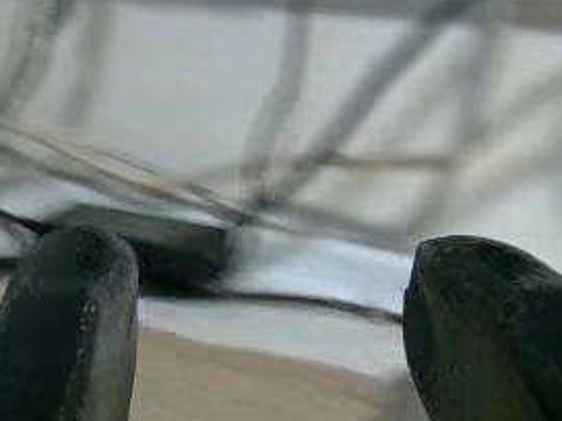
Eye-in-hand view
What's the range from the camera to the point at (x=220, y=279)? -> Roughly 0.502 m.
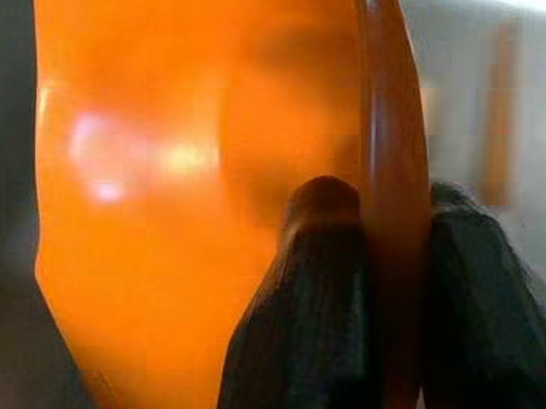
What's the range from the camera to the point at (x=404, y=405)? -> Roughly 0.072 m.
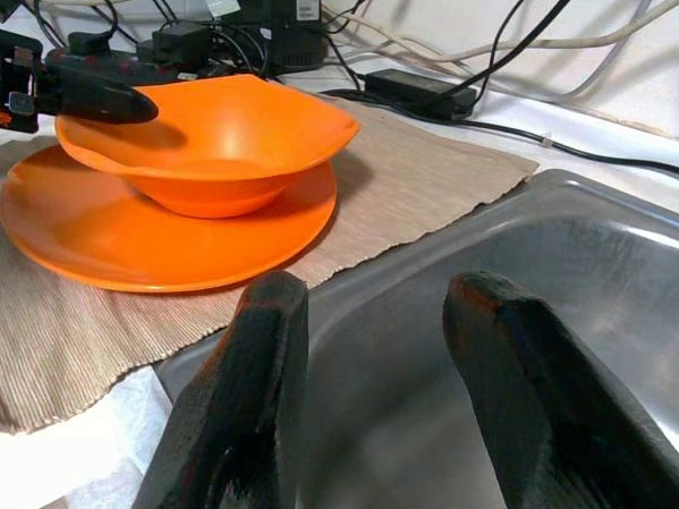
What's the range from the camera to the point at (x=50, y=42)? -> Roughly 0.651 m.
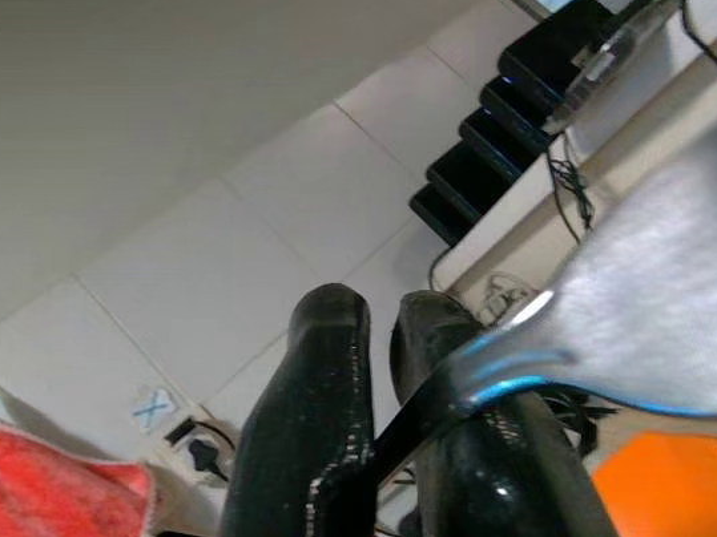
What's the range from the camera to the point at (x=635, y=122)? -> Roughly 0.508 m.
